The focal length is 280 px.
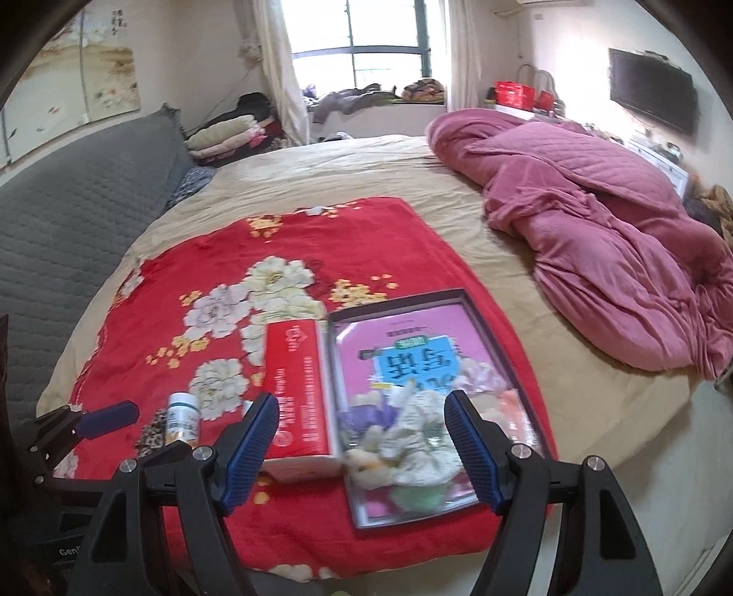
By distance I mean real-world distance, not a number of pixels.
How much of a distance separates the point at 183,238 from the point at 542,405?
3.375ft

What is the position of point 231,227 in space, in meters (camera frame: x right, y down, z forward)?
(-0.358, -0.251, 0.673)

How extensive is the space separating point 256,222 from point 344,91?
2.53 metres

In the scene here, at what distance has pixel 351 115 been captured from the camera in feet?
7.49

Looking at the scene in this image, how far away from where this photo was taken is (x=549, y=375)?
342 millimetres

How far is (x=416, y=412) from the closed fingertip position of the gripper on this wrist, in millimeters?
140

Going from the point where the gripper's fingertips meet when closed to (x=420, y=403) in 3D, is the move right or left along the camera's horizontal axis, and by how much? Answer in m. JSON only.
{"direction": "right", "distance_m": 0.053}

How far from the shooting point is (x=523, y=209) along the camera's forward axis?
1.586ft

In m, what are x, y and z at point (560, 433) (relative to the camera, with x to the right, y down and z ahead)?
(0.261, 0.150, 0.282)

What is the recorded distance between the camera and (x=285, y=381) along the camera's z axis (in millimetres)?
286

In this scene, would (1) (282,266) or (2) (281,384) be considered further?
(1) (282,266)

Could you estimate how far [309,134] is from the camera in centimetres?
199.1

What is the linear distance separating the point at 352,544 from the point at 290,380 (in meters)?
0.19

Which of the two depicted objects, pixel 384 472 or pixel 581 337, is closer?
pixel 384 472

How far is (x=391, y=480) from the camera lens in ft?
0.78

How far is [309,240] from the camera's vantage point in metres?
0.64

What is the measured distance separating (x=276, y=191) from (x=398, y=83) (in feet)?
8.26

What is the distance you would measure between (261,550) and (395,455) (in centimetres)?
18.7

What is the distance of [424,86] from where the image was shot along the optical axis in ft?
6.98

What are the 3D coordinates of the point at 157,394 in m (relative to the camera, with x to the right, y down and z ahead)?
(-0.345, 0.123, 0.367)

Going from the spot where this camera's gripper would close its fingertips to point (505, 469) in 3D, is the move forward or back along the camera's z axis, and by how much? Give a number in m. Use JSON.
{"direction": "back", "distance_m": 0.060}

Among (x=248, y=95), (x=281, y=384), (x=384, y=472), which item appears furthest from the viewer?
(x=248, y=95)

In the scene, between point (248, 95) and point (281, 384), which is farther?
point (248, 95)

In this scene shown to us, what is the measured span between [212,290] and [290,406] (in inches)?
16.26

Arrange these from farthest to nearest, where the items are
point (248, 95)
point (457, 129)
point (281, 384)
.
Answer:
1. point (248, 95)
2. point (457, 129)
3. point (281, 384)

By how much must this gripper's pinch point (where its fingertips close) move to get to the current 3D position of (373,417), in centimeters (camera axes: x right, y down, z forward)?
(0.8, 5.9, 13.6)

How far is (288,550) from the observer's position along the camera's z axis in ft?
0.72
